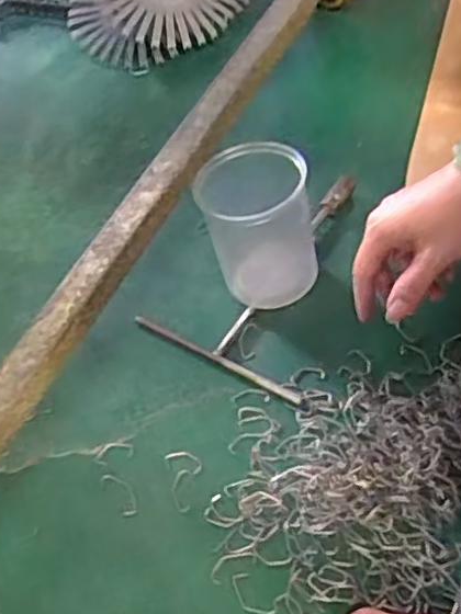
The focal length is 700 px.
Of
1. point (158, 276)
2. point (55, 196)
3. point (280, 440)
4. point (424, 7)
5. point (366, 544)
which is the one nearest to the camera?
point (366, 544)

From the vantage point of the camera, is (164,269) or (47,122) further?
(47,122)

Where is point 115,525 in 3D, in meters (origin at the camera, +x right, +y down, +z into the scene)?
(-0.102, 0.194, 0.602)

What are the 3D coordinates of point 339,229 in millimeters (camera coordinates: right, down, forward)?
(122, -86, 797)

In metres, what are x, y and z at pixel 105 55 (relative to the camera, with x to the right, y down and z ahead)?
(-0.179, -0.357, 1.024)

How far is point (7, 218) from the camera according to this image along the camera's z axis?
0.832 metres

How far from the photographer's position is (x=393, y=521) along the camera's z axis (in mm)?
592

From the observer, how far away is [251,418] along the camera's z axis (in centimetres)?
66.4

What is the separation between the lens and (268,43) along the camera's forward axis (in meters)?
0.744

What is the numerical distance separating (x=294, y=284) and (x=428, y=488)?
0.246 m

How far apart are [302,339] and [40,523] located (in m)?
0.310

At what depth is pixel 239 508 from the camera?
23.85 inches

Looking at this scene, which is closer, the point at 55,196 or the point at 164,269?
the point at 164,269

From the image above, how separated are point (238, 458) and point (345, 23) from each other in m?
0.708

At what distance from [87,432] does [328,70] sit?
0.653 m

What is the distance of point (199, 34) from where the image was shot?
40.05 inches

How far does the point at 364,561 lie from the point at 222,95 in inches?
17.84

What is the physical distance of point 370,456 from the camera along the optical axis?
2.049ft

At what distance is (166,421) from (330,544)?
192 millimetres

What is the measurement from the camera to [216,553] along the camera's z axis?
22.91 inches

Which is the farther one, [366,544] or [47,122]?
[47,122]

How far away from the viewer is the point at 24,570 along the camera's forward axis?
580mm

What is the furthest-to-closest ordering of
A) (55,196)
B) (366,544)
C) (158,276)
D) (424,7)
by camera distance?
1. (424,7)
2. (55,196)
3. (158,276)
4. (366,544)
